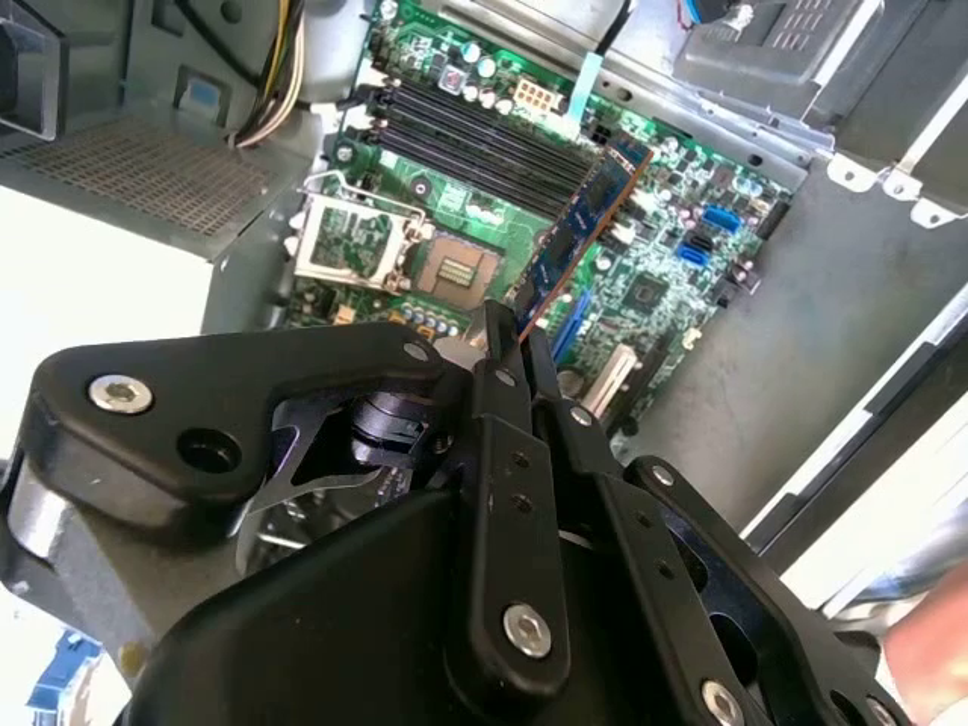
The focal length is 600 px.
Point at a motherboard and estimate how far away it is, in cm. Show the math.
Position in the image: (462, 155)
Edges: (330, 156), (734, 296)
Size in the image = sqrt((734 - 330)**2 + (296 - 156)**2) = 428 px
Physical size ~ 24.5 cm
Distance from the camera = focal length * physical size / size in the image = 600 * 24.5 / 428 = 34.3 cm
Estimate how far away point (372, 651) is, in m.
0.060
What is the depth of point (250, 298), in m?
0.286
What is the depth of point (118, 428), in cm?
6.6
